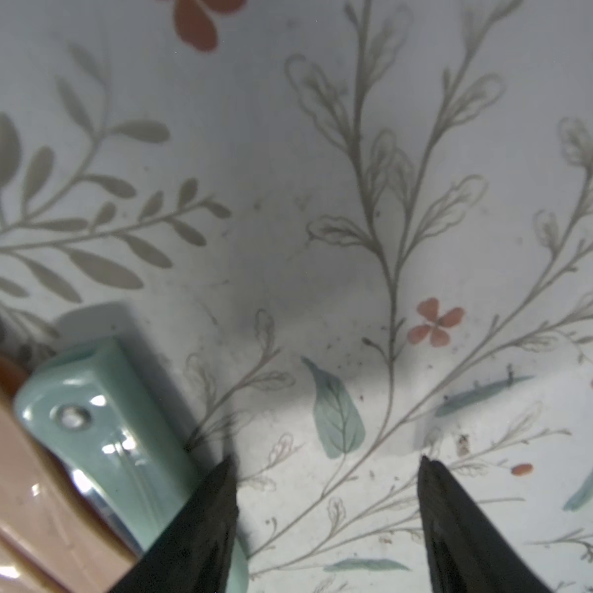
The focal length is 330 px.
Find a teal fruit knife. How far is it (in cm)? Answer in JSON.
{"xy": [86, 408], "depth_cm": 7.2}
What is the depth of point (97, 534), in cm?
8.8
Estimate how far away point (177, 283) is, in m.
0.071
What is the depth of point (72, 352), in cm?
7.1
